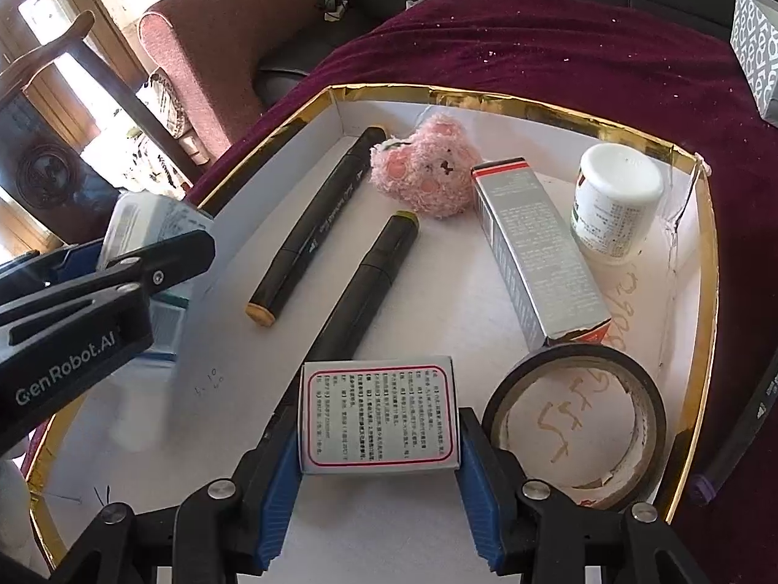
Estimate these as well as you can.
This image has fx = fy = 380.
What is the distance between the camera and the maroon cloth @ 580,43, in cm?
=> ~24.9 centimeters
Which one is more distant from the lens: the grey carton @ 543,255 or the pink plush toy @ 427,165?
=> The pink plush toy
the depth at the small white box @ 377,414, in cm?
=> ~10.3 centimeters
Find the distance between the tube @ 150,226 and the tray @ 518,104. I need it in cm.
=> ~17.6 centimeters
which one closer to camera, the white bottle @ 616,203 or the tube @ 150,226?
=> The white bottle
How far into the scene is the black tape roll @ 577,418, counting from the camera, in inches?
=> ~4.7 inches
